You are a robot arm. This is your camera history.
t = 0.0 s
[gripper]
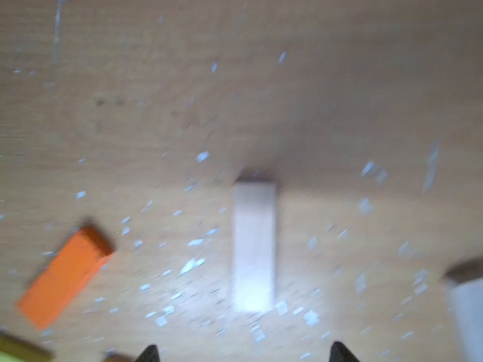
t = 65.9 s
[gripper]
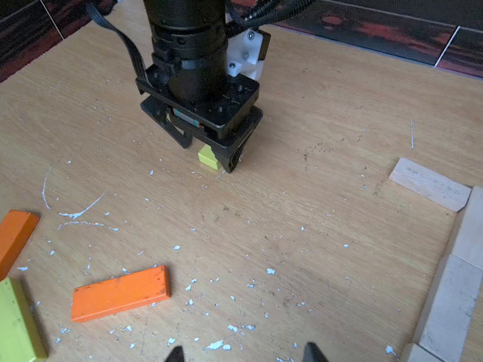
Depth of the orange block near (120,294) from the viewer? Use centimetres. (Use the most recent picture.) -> Approximately 23.6 cm.
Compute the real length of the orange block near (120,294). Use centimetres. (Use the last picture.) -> Approximately 9.4 cm.
